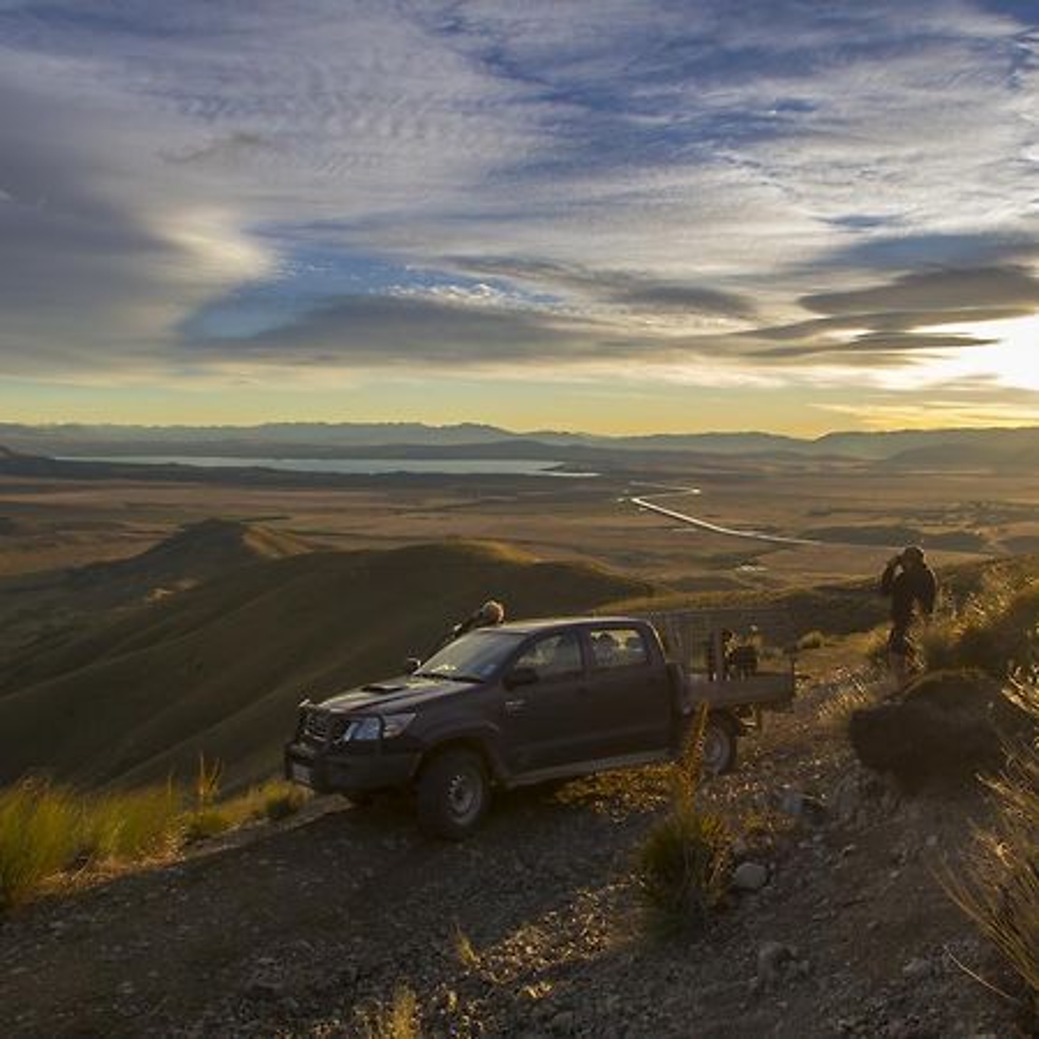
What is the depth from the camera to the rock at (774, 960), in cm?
726.8
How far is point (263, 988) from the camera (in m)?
8.031
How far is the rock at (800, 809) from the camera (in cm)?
943.0
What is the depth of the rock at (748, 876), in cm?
853.9
